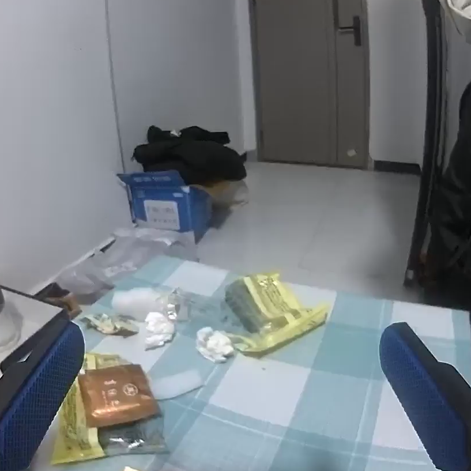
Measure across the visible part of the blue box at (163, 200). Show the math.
True size ≈ 37.7 cm
Opposite edges: (127, 190), (210, 213)
Size in pixels = √((210 − 127)² + (213 − 190)²) = 86 px
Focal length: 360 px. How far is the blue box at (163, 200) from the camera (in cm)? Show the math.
Depth = focal length × true size / size in pixels = 360 × 37.7 / 86 = 157.8 cm
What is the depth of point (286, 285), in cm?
43.0
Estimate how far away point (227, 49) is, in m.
2.272
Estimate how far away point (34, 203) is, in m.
1.046
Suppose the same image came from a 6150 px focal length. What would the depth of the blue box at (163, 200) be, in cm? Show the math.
Depth = focal length × true size / size in pixels = 6150 × 37.7 / 86 = 2696.0 cm
